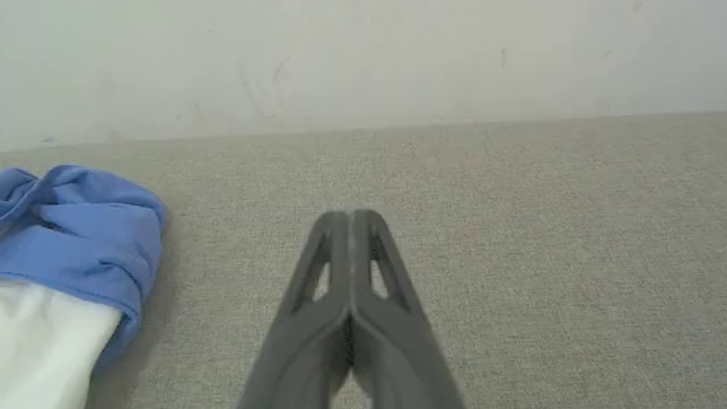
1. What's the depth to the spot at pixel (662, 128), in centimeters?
That's 40 cm.
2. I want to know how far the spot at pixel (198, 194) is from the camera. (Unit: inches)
The camera is 15 in from the spot at pixel (198, 194).
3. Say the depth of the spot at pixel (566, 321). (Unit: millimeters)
Depth: 261 mm.
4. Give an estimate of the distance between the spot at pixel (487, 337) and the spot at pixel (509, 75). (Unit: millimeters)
It's about 376 mm.
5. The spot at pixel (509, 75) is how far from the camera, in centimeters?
About 57 cm from the camera.
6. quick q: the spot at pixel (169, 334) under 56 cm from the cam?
Yes
